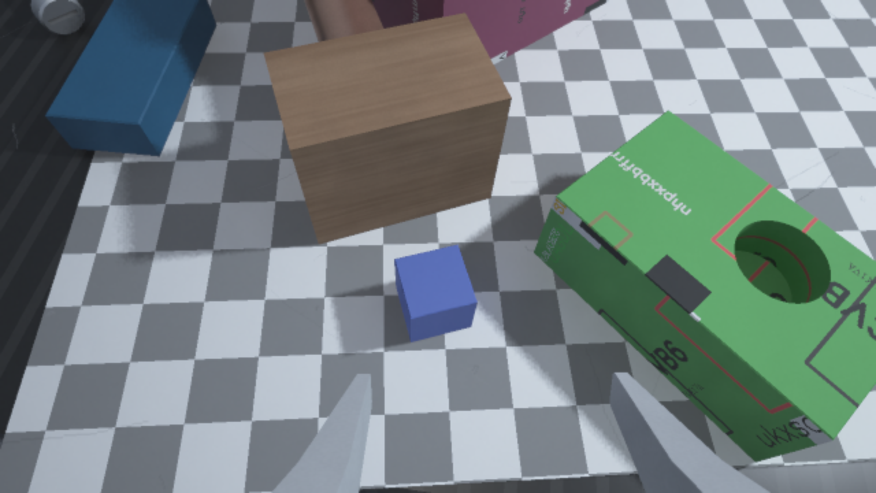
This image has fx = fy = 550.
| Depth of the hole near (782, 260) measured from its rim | 2.4 cm |
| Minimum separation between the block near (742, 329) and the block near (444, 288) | 3.9 cm |
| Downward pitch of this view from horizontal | 60° |
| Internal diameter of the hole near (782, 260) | 3.5 cm |
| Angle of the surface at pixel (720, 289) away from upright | 90° |
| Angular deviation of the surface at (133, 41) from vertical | 90° |
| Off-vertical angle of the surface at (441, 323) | 0° |
